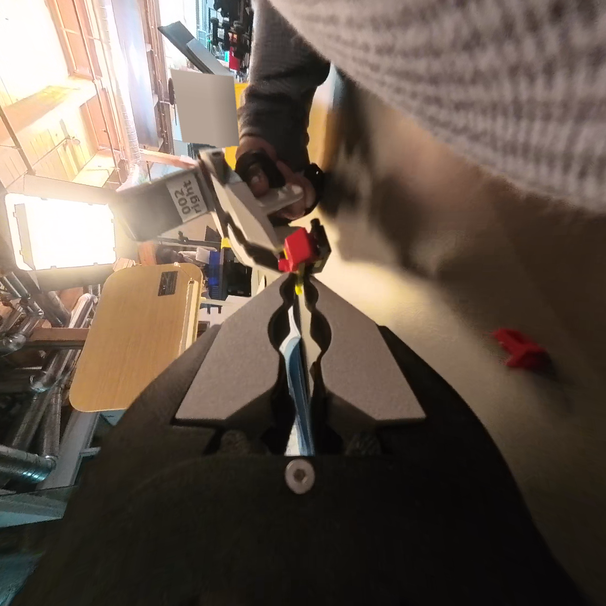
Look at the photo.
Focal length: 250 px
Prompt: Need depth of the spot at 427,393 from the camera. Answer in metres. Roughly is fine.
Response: 0.07 metres

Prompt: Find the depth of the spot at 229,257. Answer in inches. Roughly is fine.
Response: 105 inches

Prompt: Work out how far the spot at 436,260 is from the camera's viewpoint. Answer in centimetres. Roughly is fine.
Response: 11 centimetres

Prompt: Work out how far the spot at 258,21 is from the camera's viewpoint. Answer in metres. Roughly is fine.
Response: 0.20 metres

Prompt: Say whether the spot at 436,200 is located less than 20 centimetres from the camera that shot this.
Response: yes

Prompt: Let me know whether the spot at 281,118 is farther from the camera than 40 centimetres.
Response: no

